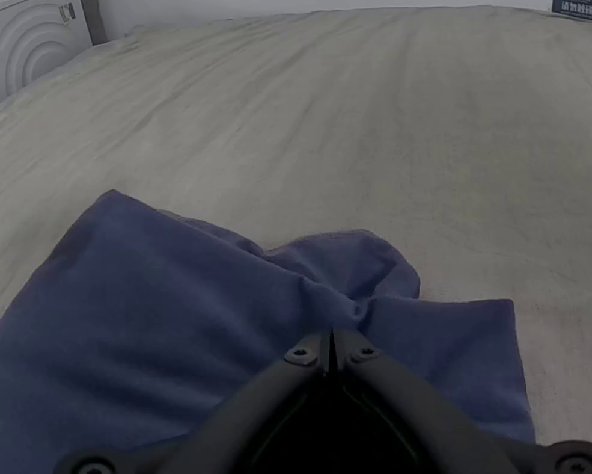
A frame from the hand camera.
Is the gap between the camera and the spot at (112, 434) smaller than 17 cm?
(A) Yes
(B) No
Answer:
A
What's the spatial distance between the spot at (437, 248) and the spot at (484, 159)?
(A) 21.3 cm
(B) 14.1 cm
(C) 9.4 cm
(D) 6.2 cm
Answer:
C
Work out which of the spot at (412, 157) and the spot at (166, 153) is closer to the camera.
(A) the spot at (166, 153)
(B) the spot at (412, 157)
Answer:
B
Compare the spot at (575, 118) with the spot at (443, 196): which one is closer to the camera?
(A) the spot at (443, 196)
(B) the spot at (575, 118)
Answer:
A
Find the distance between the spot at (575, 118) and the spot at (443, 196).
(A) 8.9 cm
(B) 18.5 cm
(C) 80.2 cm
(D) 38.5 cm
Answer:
B
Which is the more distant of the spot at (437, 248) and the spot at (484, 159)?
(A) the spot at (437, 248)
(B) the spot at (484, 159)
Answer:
B
